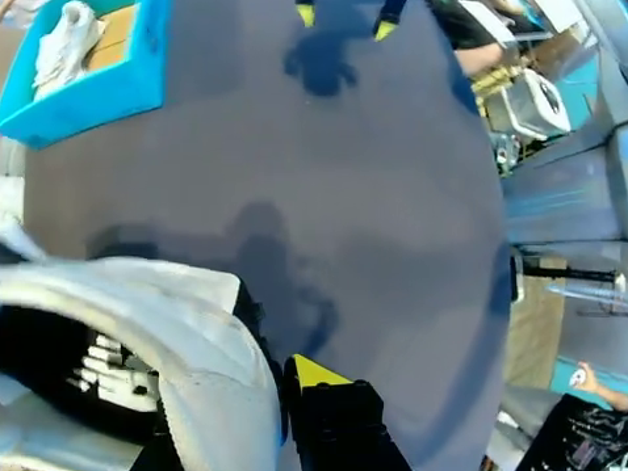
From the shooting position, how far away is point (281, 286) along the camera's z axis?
1.305 feet

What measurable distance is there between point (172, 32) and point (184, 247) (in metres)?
0.442

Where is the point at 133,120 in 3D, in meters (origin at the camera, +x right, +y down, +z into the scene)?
(-0.298, -0.206, 0.371)

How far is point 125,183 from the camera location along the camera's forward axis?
1.192 ft

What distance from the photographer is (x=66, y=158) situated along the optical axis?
1.118 ft

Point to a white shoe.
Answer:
[116, 323]

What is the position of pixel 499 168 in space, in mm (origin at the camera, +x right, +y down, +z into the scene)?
(844, -304, 1017)

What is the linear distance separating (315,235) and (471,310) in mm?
335

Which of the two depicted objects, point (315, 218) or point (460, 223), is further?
point (460, 223)

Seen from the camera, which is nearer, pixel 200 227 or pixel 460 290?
pixel 200 227

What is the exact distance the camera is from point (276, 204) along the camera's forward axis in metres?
0.405

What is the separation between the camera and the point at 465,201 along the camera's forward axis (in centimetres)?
47.0

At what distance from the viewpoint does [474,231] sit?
18.50 inches

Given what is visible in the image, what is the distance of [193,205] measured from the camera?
0.383 m

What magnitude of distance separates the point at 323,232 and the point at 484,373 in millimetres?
465

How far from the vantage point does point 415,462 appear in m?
0.423

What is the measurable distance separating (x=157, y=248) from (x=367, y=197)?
0.333 metres
